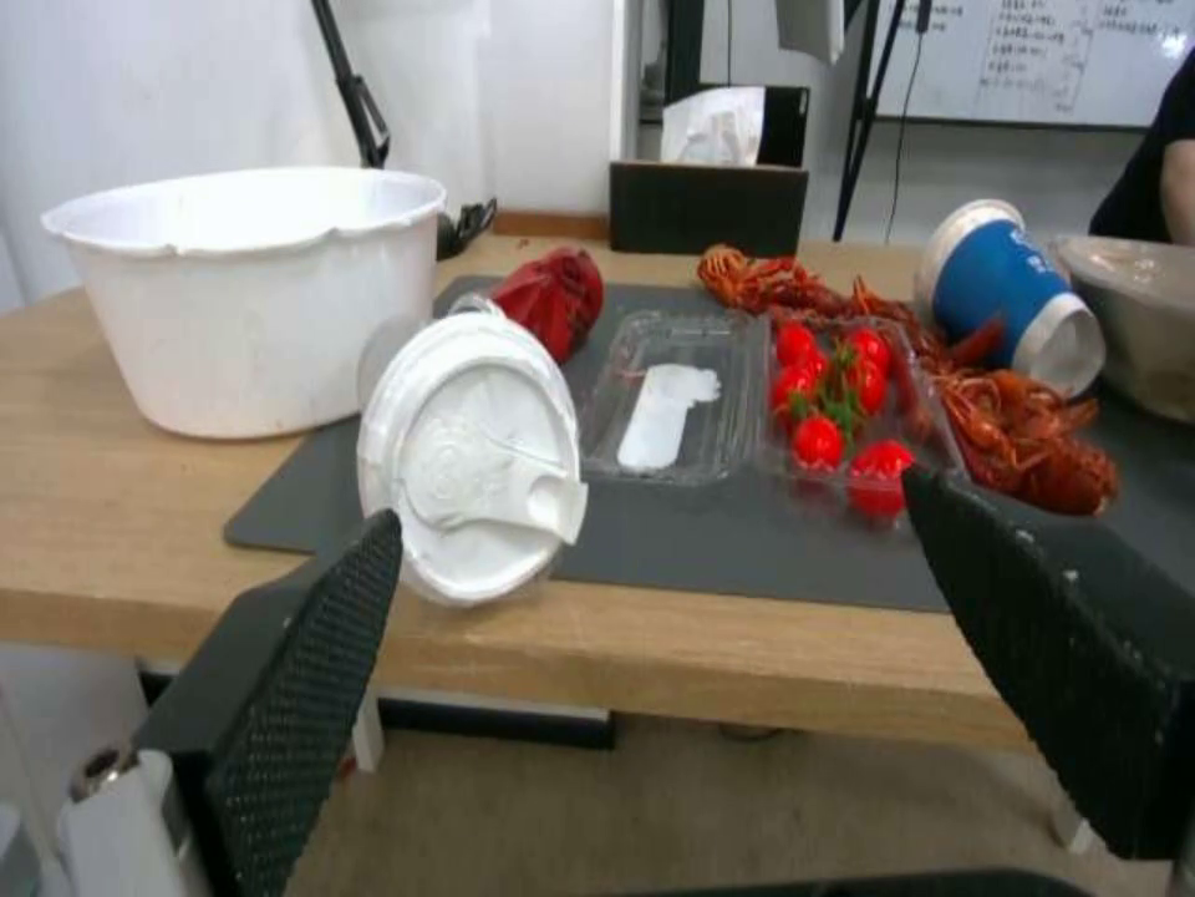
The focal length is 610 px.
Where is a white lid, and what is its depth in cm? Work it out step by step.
Position in the image: (467, 444)
Edges: (359, 474), (577, 443)
Size in the image = sqrt((577 - 359)**2 + (474 - 443)**2) = 220 px
Real size ~ 8.1 cm
Distance from the camera = focal length * real size / size in the image = 610 * 8.1 / 220 = 22.5 cm
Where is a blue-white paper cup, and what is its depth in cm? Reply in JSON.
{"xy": [981, 272], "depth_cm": 43.0}
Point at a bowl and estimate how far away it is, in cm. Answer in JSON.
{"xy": [243, 288], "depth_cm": 31.4}
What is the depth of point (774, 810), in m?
1.083
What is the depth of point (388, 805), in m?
1.082
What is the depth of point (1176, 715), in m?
0.064
